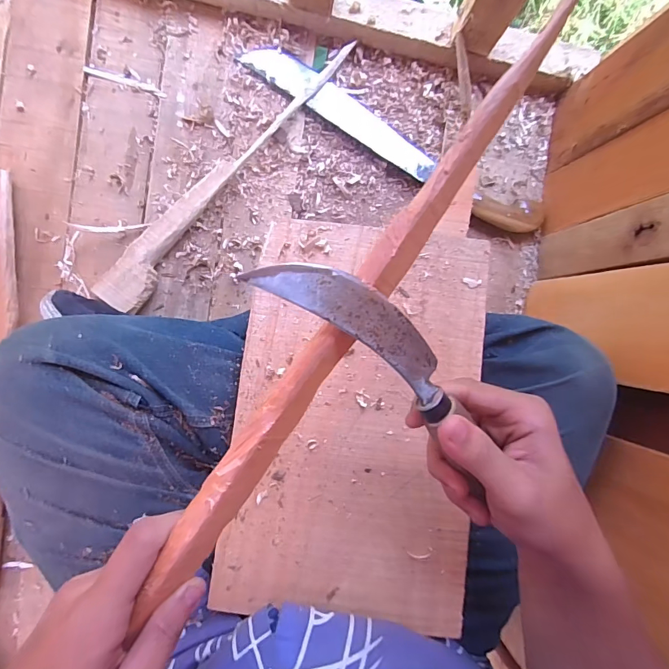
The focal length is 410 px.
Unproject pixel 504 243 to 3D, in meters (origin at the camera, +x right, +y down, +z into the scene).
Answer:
(0.232, -0.124, 0.556)

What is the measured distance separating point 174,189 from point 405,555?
472 mm

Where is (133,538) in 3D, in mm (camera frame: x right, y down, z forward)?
(-98, 99, 198)

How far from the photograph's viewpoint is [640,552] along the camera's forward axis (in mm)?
346

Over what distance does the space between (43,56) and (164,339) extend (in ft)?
1.299

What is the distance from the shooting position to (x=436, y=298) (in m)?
0.351

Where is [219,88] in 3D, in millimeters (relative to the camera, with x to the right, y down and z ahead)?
(-142, -304, 501)

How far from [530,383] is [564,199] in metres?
0.295

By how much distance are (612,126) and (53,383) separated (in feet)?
1.948

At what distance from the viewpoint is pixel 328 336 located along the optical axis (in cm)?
18.5

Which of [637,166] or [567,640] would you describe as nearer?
[567,640]

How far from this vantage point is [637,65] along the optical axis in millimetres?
424

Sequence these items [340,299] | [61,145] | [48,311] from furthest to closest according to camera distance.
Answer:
[61,145] > [48,311] > [340,299]

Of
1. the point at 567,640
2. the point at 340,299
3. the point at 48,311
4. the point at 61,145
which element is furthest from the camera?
the point at 61,145

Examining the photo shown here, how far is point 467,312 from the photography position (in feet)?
1.155

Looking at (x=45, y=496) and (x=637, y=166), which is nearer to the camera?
(x=45, y=496)

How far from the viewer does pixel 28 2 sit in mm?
464

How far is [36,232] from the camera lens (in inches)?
18.82

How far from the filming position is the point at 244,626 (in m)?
0.280

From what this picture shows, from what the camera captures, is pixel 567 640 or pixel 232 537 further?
pixel 232 537

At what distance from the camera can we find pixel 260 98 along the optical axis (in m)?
0.508

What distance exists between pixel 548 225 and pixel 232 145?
427mm

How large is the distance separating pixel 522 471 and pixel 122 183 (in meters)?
0.522
